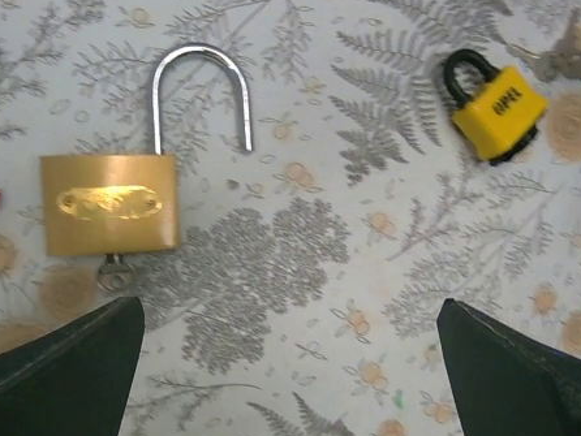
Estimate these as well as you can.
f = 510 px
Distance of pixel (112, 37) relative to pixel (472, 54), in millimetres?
That's roughly 206 mm.
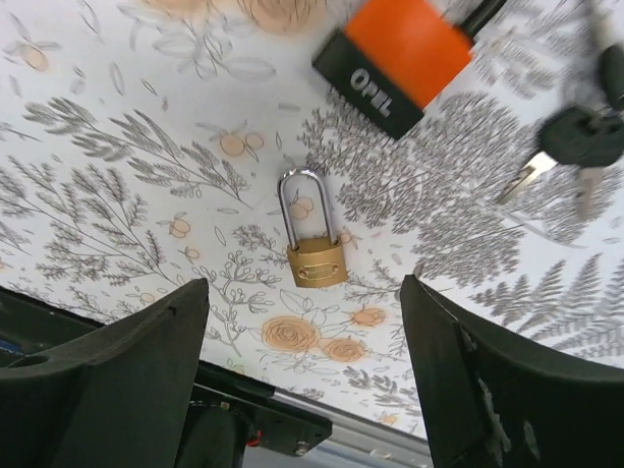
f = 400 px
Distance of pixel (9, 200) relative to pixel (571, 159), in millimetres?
That's roughly 282 mm.
